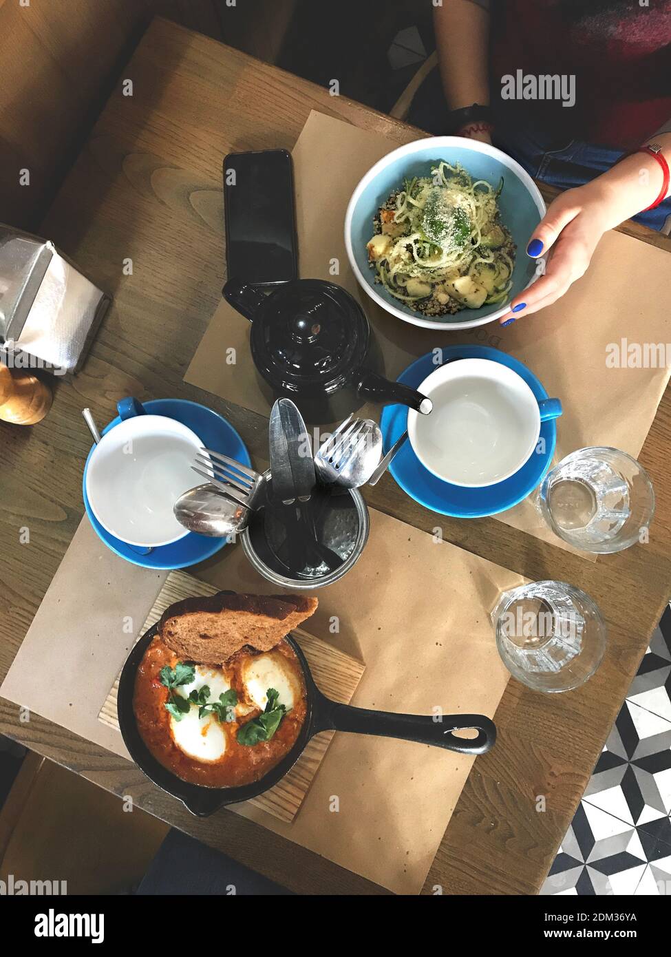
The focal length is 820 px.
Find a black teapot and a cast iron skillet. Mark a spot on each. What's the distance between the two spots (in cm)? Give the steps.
Black teapot: pixel (317, 350), depth ≈ 67.8 cm
Cast iron skillet: pixel (312, 726), depth ≈ 72.1 cm
Offset across the image ≈ 32.3 cm
Depth offset = 72.1 − 67.8 = 4.3 cm
Distance = √(offset across the image² + depth offset²) = √(32.3² + 4.3²) = 32.6 cm
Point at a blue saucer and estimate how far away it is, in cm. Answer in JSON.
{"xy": [458, 493], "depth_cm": 72.5}
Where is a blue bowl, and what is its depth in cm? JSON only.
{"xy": [418, 164], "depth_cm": 72.4}
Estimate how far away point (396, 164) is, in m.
0.72
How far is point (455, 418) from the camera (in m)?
0.73
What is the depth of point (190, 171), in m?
0.79
